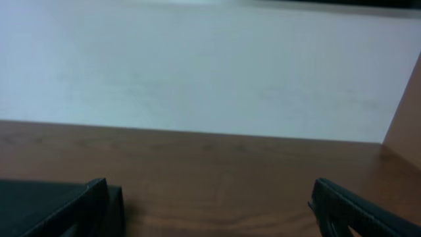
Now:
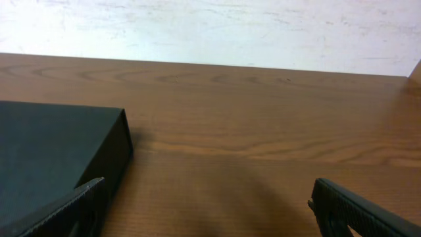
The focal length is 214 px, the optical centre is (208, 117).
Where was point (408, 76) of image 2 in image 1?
[381, 142]
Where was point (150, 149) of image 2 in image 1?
[142, 223]
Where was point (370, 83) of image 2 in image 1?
[349, 150]
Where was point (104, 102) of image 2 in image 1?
[99, 172]
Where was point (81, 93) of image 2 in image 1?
[78, 162]
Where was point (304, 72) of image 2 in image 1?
[288, 139]
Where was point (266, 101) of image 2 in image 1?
[253, 170]
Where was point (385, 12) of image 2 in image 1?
[350, 91]
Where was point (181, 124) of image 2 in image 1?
[173, 196]
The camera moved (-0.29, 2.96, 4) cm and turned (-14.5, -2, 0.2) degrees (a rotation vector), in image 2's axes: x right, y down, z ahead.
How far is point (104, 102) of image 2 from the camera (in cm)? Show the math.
Match in image 1: (99, 172)
Lens distortion: small
Without the rotation = (99, 172) rotated by (14.5, 2, -0.2) degrees = (112, 117)
Parallax in y = 117 - 102 = 15 px
Pixels from centre = 117 - 117 = 0 px
Depth = (focal length * move down - pixels from centre * move ahead) / parallax = (214 * 2.96 - 0 * 4) / 15 = (633.44 - 0) / 15 = 633.44 / 15 = 42.2 cm
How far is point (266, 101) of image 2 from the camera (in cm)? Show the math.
Match in image 1: (253, 170)
Lens distortion: small
Without the rotation = (253, 170) rotated by (14.5, 2, -0.2) degrees = (260, 115)
Parallax in y = 115 - 101 = 14 px
Pixels from centre = 115 - 117 = -2 px
Depth = (focal length * move down - pixels from centre * move ahead) / parallax = (214 * 2.96 - (-2) * 4) / 14 = (633.44 - (-8)) / 14 = 641.44 / 14 = 45.8 cm
